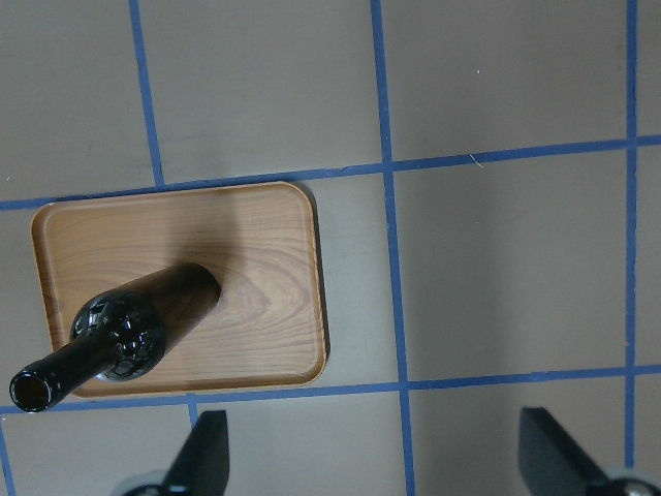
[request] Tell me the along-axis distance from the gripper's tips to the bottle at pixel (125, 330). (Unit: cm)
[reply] roughly 19.2 cm
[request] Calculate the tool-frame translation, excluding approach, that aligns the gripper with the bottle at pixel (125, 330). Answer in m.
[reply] left: 0.168 m, down: 0.024 m
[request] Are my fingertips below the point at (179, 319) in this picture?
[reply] yes
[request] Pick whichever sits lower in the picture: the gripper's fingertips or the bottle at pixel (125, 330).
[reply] the gripper's fingertips
